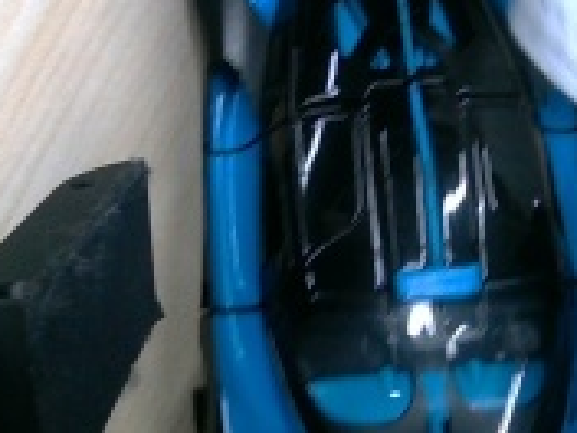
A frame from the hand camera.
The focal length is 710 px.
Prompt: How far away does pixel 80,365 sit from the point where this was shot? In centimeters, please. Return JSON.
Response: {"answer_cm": 6.9}

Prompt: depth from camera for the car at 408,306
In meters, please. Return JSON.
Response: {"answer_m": 0.092}

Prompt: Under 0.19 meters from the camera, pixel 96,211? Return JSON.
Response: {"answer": true}

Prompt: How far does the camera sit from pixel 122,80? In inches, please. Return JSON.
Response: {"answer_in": 5.4}

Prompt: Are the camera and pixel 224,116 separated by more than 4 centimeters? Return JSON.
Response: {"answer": true}

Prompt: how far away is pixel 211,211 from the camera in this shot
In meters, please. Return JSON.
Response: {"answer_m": 0.098}

